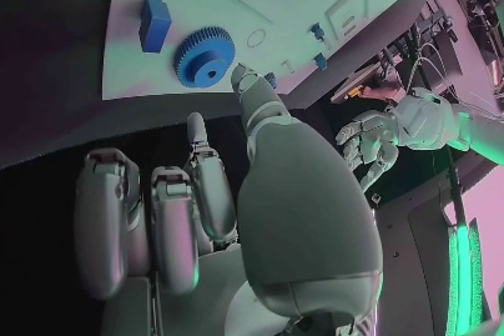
I'm wondering whether the gear is less wide than 9 cm.
yes
